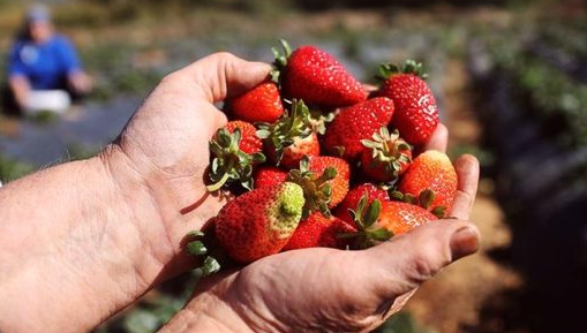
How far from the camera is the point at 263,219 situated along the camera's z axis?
1794 millimetres

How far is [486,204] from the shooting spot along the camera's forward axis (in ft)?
22.1

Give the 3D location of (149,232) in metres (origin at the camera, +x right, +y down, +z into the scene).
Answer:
(-0.50, 0.23, 2.16)

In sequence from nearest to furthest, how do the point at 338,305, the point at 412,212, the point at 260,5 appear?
the point at 338,305 → the point at 412,212 → the point at 260,5

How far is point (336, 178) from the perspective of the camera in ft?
6.92

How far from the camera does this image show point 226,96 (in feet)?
7.88

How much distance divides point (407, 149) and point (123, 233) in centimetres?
103

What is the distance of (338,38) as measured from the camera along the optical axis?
29504mm

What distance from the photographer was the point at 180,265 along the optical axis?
2215 mm

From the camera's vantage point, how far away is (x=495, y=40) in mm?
23397

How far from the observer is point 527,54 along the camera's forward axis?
16.0 metres

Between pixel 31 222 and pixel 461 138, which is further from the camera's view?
pixel 461 138

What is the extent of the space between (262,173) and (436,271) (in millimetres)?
792

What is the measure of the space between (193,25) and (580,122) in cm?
3908

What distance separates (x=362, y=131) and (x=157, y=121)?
0.73 meters

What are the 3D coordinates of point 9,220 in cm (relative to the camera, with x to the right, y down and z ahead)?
(-88, 17, 193)

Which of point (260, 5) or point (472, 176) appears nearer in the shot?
point (472, 176)

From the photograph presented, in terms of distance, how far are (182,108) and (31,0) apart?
68861 millimetres

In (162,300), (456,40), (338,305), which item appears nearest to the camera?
(338,305)

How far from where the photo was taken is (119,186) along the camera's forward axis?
2.14m

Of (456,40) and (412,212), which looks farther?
(456,40)

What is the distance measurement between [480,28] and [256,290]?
1356 inches

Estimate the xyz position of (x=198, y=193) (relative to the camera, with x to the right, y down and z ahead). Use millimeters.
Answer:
(-337, 94, 2193)
